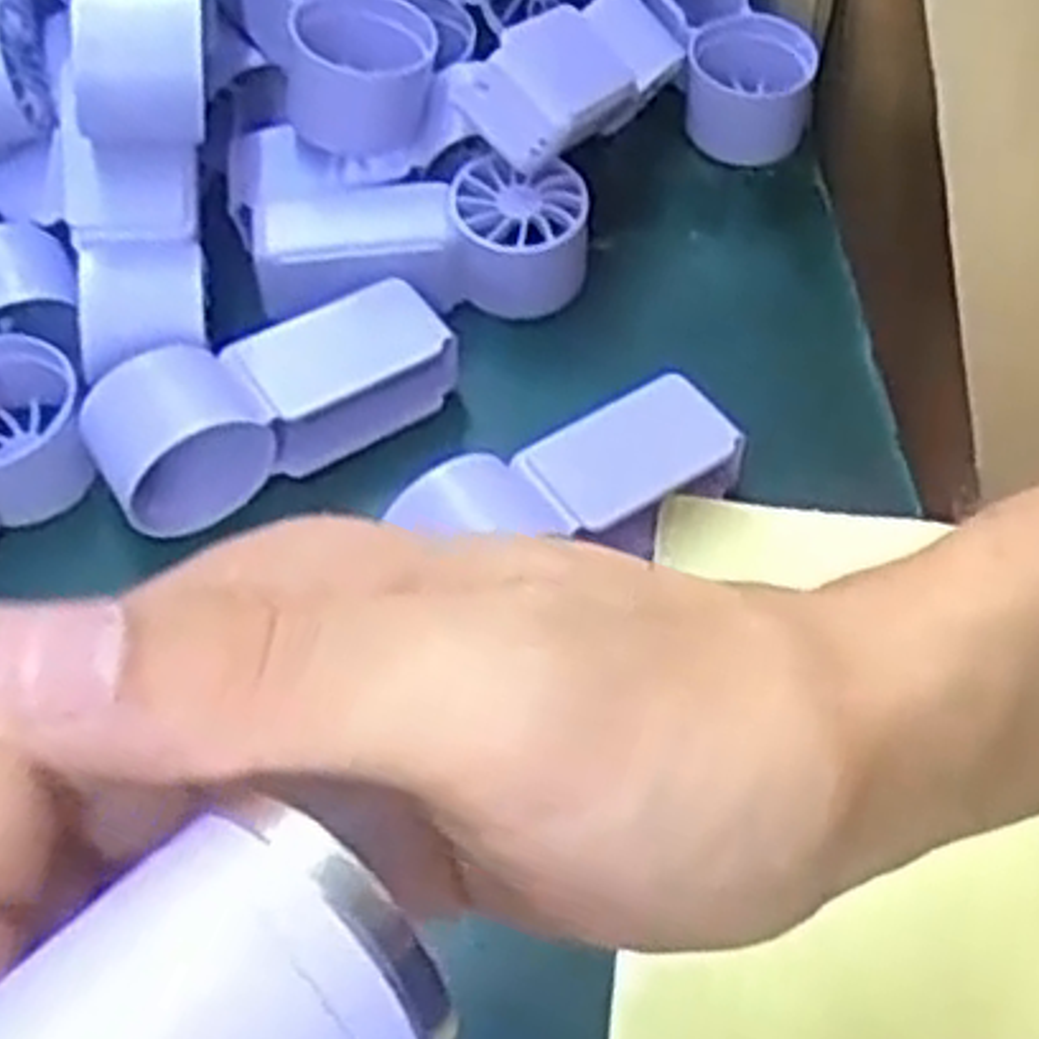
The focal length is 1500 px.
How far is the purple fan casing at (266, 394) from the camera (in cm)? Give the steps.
Endpoints: (102, 477), (434, 310)
True span ≈ 9.6 cm
Apparent span = √((434 - 102)² + (477 - 310)²) = 372 px
Distance = focal length × true span / apparent span = 1500 × 9.6 / 372 = 38.7 cm
